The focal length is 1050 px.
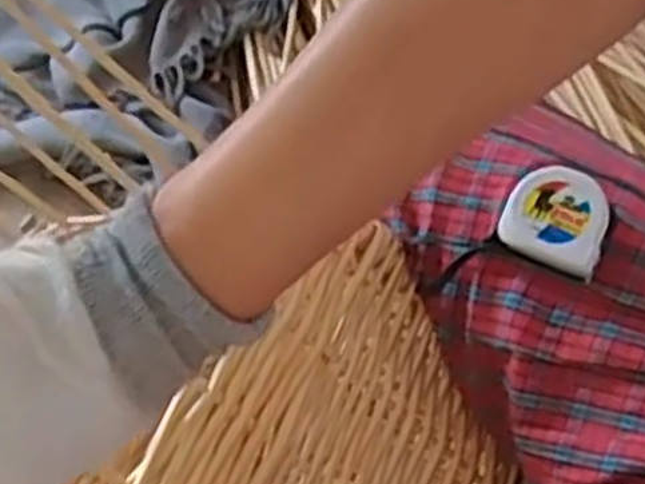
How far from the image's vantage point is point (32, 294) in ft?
1.098

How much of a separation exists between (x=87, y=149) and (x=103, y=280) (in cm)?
77.3

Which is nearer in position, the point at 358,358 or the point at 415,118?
the point at 415,118

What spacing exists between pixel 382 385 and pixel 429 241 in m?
0.082

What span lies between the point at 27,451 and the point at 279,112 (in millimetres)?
131

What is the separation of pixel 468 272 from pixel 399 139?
239mm

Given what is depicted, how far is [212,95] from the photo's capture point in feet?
3.504

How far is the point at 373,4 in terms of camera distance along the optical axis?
1.073 ft

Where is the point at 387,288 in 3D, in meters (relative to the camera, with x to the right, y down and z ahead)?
(0.037, 0.026, 0.597)

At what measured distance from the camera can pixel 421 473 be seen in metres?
0.584

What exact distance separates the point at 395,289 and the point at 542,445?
119mm

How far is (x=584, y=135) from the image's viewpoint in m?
0.619

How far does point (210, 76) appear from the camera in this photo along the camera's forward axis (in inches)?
42.39

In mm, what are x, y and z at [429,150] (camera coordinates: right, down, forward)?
(35, -30, 345)

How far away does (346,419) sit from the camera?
0.563 metres

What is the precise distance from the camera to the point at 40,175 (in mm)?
1105

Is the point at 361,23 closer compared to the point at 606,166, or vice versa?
the point at 361,23

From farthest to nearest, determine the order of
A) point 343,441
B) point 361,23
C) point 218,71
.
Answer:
point 218,71
point 343,441
point 361,23

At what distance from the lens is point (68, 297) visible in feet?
1.108

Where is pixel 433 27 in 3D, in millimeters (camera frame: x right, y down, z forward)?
(35, -67, 323)

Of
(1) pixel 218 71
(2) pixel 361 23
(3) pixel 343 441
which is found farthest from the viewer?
(1) pixel 218 71

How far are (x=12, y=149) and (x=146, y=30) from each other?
18.5 cm

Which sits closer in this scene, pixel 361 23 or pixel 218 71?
pixel 361 23
